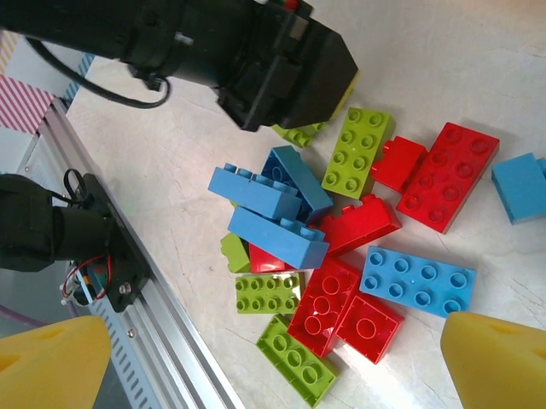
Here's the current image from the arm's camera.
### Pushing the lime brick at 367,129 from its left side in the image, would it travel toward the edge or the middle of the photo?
the edge

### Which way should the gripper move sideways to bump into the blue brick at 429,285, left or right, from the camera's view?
right

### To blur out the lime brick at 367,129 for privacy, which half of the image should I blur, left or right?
right

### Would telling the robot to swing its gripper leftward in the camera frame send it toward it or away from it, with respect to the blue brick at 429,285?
away from it

